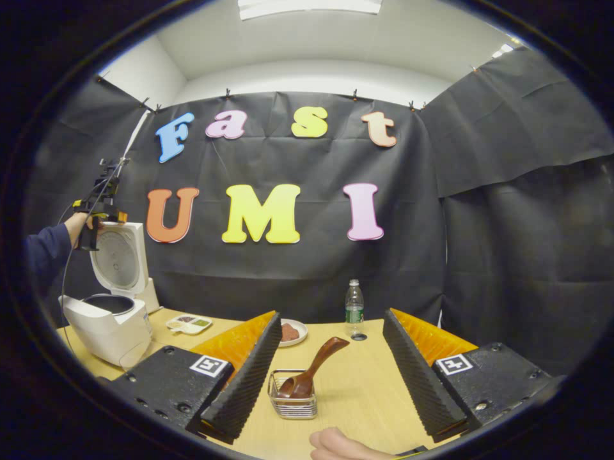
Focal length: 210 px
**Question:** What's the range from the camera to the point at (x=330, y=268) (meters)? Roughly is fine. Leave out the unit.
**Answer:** 0.86

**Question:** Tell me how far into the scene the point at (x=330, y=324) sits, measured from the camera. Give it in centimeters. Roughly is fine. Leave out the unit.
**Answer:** 71

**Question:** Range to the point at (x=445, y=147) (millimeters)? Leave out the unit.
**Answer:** 783

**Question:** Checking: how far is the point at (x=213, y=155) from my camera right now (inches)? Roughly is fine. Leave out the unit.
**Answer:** 36

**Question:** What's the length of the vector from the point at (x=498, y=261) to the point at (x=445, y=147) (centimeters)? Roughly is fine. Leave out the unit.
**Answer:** 68

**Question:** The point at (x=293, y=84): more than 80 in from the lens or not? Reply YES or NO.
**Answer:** NO

